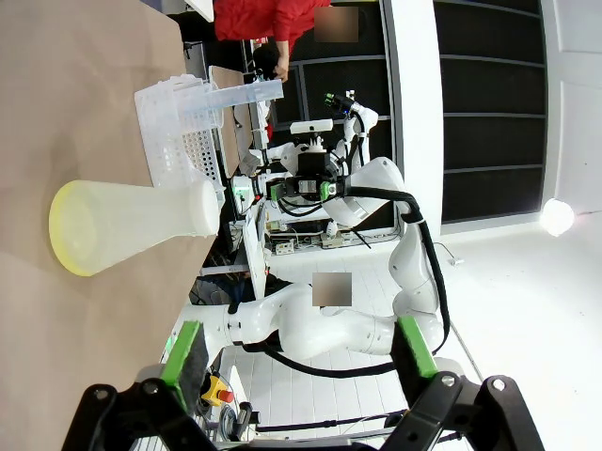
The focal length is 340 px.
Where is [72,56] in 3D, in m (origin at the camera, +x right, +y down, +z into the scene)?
(-0.274, -0.211, 0.307)

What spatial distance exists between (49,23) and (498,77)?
17.505 feet

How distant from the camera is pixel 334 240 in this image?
5.033 meters

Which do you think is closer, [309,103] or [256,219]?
[256,219]

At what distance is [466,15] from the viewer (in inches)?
142.96

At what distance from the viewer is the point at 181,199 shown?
0.287 m

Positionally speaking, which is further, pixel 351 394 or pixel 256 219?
pixel 351 394

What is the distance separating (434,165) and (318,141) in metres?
4.221

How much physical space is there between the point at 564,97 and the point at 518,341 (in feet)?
12.102

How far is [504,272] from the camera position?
12.882 ft

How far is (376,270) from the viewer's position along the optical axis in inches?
173.70

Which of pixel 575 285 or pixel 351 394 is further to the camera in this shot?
pixel 575 285

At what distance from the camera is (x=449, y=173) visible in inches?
184.32

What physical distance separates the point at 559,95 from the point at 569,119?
439 millimetres

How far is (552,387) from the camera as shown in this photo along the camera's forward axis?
229.7cm

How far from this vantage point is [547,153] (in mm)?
4481

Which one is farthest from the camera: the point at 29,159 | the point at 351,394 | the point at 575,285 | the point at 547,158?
the point at 547,158

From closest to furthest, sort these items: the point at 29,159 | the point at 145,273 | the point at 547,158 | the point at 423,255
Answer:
the point at 29,159 → the point at 145,273 → the point at 423,255 → the point at 547,158

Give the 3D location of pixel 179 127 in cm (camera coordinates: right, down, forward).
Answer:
(-19.4, -16.8, 51.0)

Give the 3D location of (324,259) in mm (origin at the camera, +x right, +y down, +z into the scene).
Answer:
(359, 401, 4797)

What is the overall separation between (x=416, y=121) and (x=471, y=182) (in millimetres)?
1478

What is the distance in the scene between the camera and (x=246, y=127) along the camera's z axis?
7.974 feet

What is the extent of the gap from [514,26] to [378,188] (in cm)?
516.6
